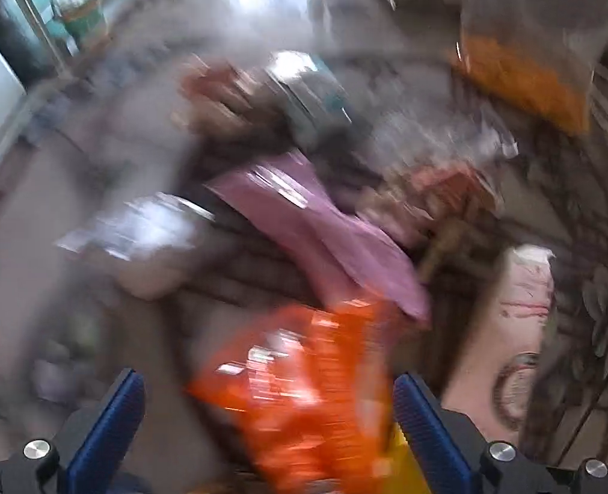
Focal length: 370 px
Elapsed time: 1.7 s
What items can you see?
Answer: Assorted plastic bags, wrappers and a pale pink package
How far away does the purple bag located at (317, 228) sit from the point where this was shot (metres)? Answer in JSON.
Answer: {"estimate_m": 0.212}
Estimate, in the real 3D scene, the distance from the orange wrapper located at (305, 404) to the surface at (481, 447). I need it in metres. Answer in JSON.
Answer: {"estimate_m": 0.100}
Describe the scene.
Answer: A blurry view looks down on a dark patterned surface scattered with colorful plastic bags and packages. Shiny orange, purple, clear and pale pink items are spread around, and the gripper's two dark and blue fingers show at the bottom corners.
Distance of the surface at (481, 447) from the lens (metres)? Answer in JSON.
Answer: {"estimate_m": 0.074}
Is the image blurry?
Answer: Yes, it is blurry
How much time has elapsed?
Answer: 1.7 s
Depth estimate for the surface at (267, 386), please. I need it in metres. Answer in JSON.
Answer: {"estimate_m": 0.174}
